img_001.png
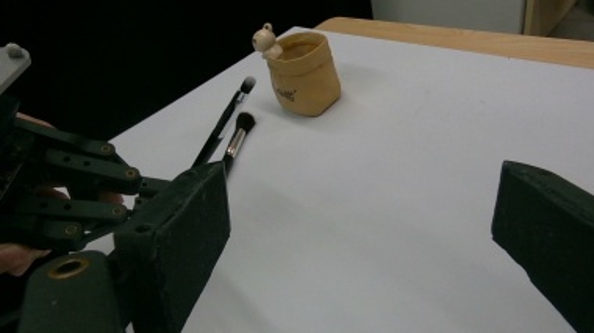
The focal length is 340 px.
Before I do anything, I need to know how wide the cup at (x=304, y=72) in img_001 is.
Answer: It measures about 2.9in.
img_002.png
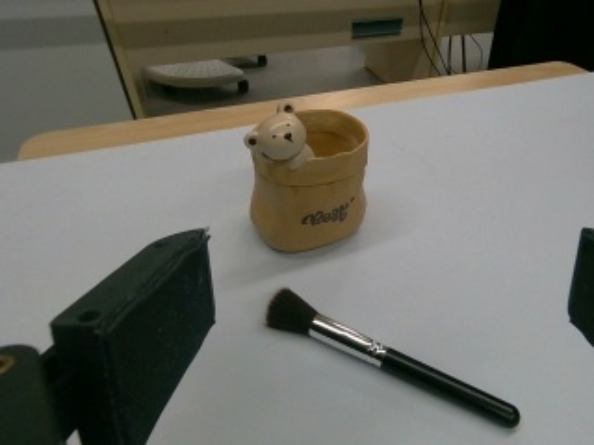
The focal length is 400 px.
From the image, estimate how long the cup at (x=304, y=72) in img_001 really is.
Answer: Roughly 4.1in at its longest.
